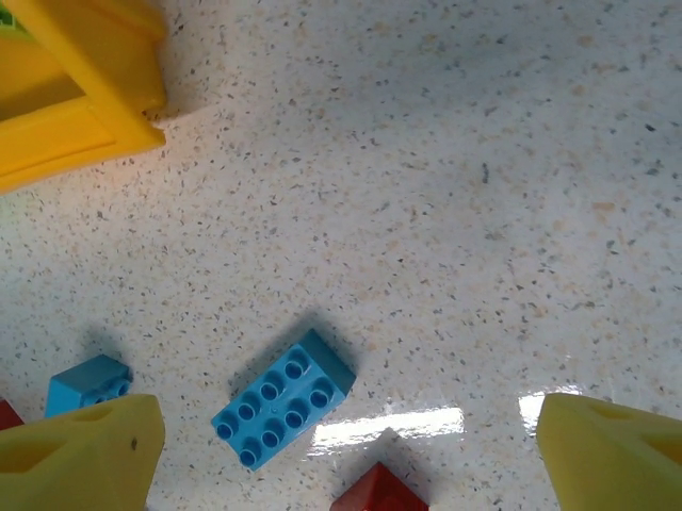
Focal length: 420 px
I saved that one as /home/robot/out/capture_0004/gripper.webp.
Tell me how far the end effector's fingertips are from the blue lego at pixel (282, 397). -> approx 0.098 m
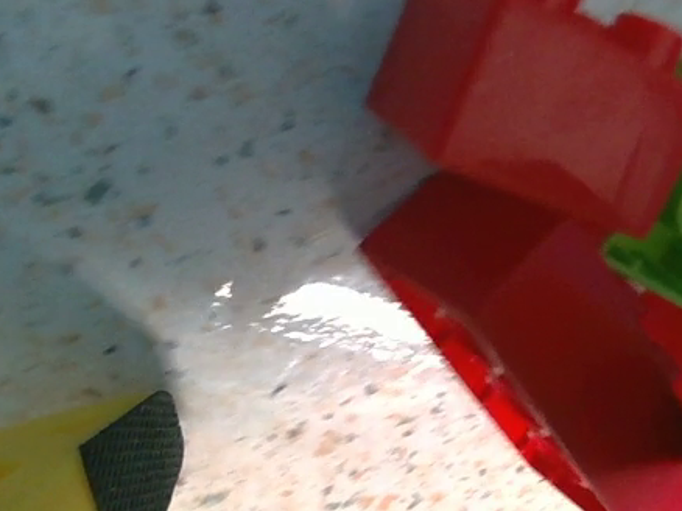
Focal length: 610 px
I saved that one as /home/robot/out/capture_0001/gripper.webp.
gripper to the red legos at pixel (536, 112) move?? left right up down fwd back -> Should be 0.011 m to the right, 0.052 m up and 0.005 m back.
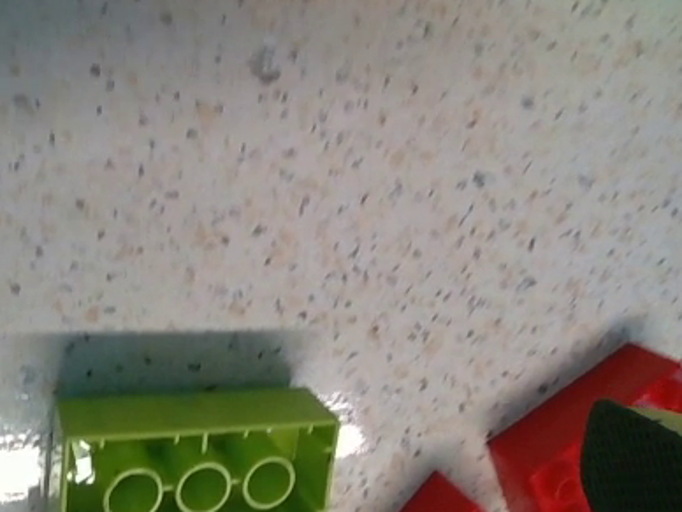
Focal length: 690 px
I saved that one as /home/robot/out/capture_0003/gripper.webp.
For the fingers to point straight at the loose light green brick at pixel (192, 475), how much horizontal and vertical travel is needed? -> Adjust 0.015 m to the left and 0.058 m down.
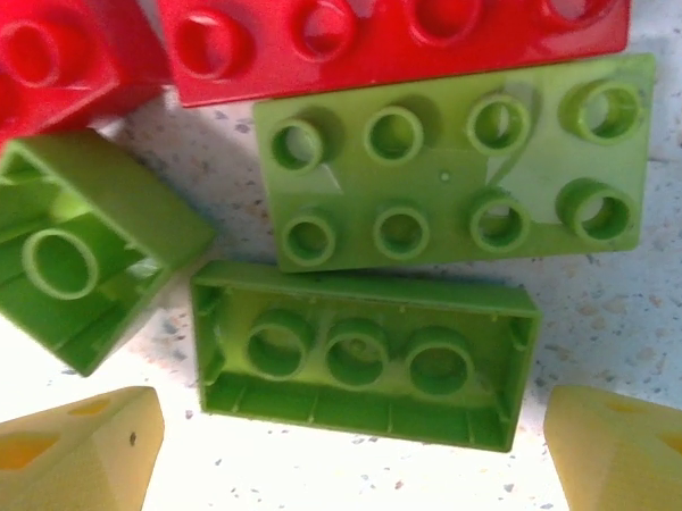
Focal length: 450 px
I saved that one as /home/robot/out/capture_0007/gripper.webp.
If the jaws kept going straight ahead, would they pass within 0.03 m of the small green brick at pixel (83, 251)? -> No.
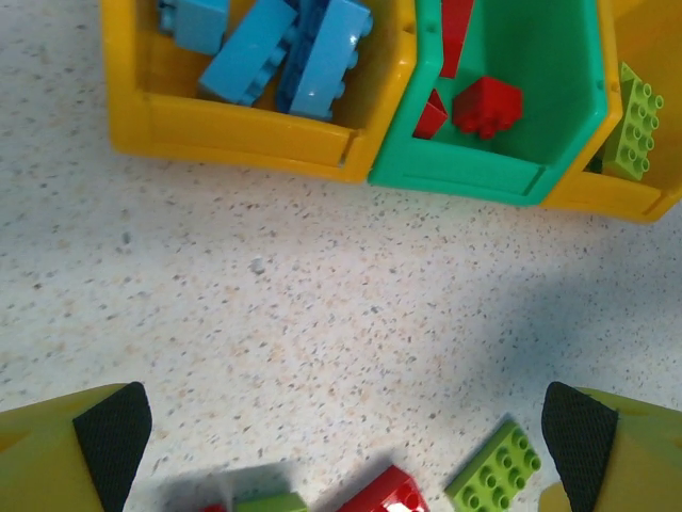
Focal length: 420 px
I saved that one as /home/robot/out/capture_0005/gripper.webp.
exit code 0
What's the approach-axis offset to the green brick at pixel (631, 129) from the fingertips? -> That'd be 0.224 m.
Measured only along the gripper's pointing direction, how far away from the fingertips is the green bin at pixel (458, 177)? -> About 0.157 m, forward only.
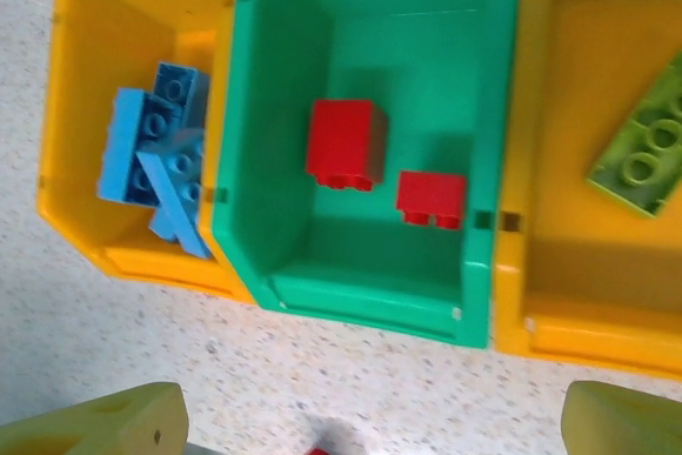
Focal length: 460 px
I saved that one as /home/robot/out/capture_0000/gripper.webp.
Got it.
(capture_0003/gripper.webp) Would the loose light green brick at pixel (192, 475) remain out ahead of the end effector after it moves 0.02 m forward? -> Yes.
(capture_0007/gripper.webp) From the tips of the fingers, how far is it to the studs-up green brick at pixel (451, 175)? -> The fingertips are 0.052 m from the studs-up green brick at pixel (451, 175).
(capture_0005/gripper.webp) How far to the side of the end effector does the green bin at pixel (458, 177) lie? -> Something like 0.061 m to the right.
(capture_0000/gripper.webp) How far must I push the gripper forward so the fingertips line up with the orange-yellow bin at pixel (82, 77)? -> 0.200 m forward.
